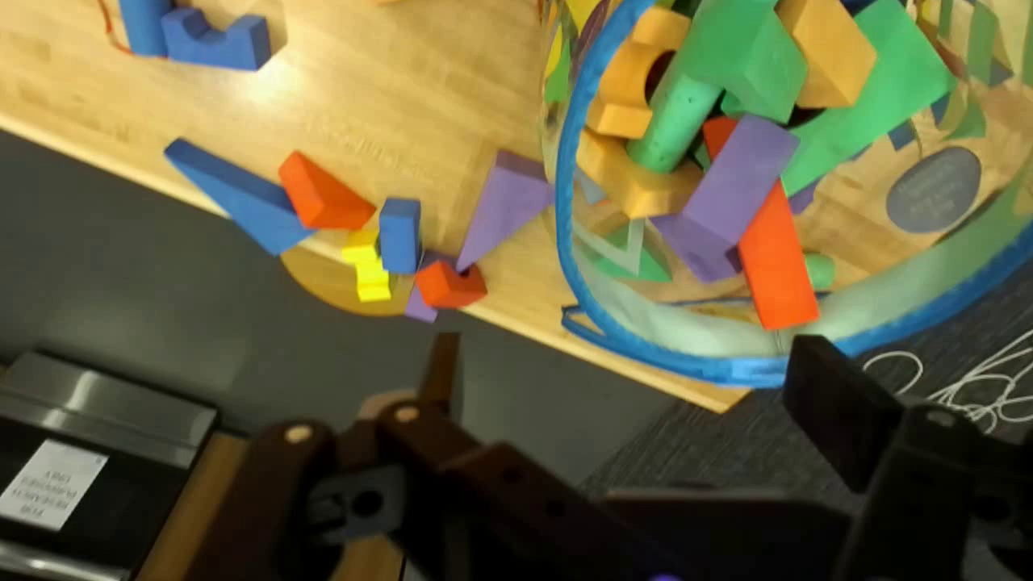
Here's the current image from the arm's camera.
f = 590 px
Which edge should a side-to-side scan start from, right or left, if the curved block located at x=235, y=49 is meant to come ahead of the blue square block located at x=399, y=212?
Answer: left
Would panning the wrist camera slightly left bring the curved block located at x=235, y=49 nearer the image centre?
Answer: yes
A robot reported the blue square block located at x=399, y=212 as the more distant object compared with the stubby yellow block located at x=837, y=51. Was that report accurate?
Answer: yes
